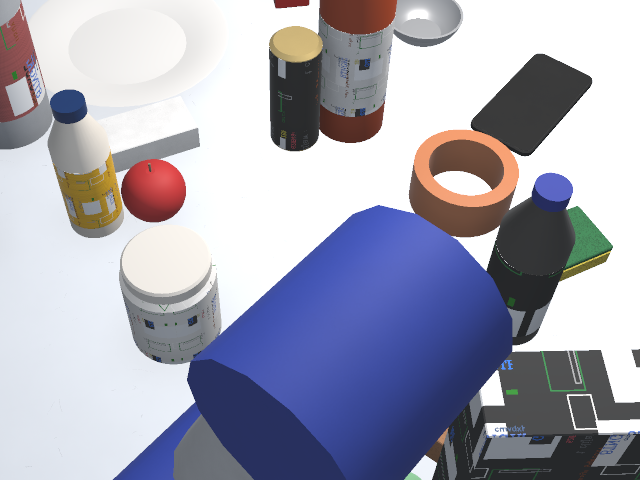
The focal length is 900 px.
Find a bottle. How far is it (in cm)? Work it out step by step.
Location: (533, 253)
Edge pixels: (494, 243), (562, 270)
Apparent size = sqrt((562 - 494)^2 + (270 - 243)^2) = 73 px
True size ≈ 6.0 cm
Distance = focal length * true size / apparent size = 900 * 6.0 / 73 = 74.0 cm
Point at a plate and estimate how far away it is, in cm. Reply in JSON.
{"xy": [127, 47], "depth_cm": 106.9}
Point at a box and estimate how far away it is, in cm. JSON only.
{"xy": [150, 133], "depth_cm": 94.7}
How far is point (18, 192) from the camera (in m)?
0.931
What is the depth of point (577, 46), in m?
1.103
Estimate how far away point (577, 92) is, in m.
1.040
